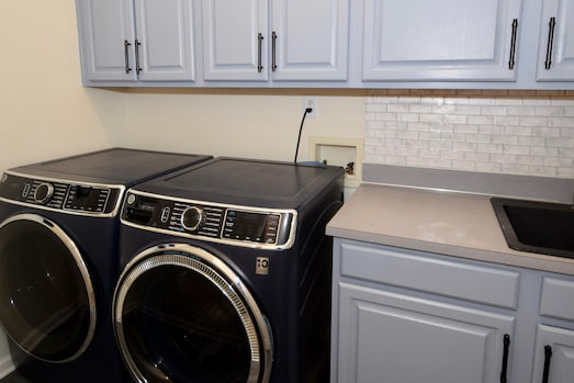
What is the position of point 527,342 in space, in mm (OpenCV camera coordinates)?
(732, 460, 1215)

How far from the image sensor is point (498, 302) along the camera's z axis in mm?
1211

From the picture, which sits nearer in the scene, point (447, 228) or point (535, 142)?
point (447, 228)

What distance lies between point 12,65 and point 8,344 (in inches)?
51.8

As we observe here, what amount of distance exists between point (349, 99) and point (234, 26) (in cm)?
62

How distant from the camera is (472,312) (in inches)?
49.4

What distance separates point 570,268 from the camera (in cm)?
110

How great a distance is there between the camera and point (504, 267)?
1184 mm

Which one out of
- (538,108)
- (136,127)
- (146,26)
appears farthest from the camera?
(136,127)

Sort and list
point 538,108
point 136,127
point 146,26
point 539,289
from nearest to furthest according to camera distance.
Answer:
point 539,289
point 538,108
point 146,26
point 136,127

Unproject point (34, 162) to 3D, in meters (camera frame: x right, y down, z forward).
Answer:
(-1.24, -0.14, 1.99)

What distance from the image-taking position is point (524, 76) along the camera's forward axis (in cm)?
132

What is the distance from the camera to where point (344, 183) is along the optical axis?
1.95m

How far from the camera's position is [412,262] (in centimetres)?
129

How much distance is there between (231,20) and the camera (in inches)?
66.3

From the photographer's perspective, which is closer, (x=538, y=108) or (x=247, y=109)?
(x=538, y=108)

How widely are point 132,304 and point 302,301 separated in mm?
636

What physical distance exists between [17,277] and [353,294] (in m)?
1.46

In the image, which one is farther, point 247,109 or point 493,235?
point 247,109

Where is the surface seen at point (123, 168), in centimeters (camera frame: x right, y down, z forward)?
(-75, -11, 185)

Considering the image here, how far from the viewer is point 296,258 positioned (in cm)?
129

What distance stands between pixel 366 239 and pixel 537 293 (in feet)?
1.71

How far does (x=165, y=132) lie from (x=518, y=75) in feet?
6.02
